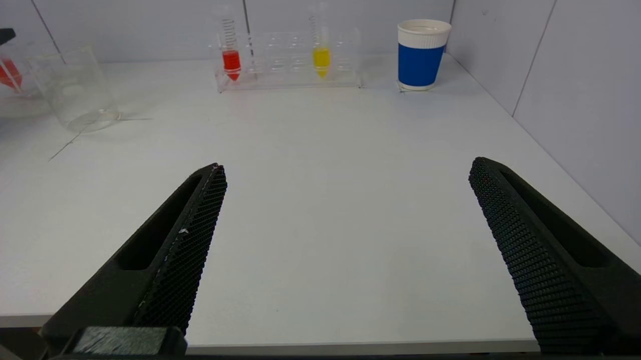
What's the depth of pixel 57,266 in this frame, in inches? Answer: about 10.5 inches
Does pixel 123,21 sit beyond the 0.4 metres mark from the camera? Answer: yes
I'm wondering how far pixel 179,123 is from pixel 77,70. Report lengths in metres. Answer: about 0.130 metres
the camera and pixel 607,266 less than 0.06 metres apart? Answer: no
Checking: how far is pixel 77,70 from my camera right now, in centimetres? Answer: about 40.4 centimetres
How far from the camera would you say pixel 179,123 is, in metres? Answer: about 0.456 metres
